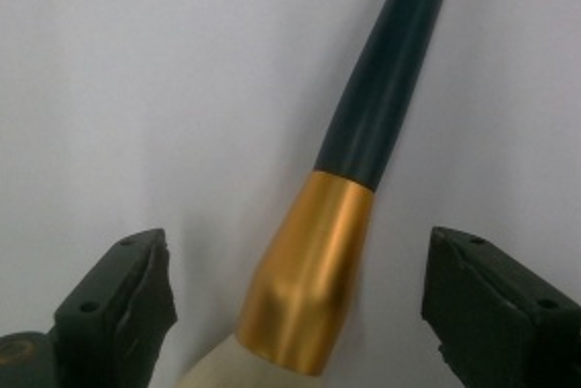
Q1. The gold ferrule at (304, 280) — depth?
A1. 10.2 centimetres

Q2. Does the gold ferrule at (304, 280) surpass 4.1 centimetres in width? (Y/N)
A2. N

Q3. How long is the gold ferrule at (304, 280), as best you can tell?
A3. 4.6 centimetres

